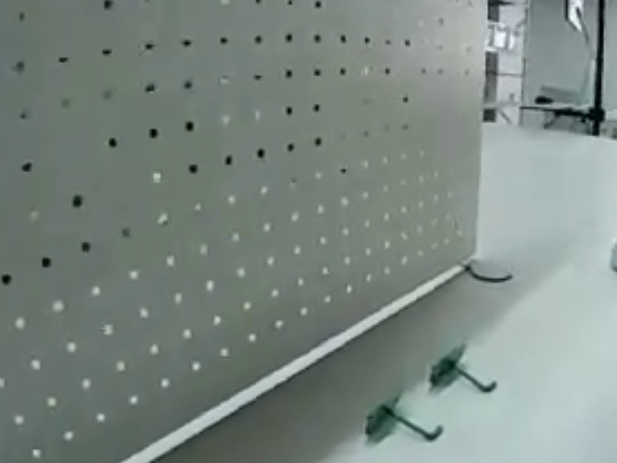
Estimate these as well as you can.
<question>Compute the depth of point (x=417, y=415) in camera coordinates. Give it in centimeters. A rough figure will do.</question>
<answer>about 31 centimeters</answer>
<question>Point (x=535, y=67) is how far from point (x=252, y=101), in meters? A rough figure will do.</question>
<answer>about 5.25 meters</answer>
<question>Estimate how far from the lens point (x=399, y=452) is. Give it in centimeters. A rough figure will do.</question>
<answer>about 28 centimeters</answer>
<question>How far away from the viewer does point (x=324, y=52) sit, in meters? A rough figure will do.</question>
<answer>about 0.33 meters</answer>
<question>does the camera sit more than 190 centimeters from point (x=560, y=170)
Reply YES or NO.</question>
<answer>NO</answer>
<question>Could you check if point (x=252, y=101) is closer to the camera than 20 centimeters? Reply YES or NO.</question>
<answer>NO</answer>
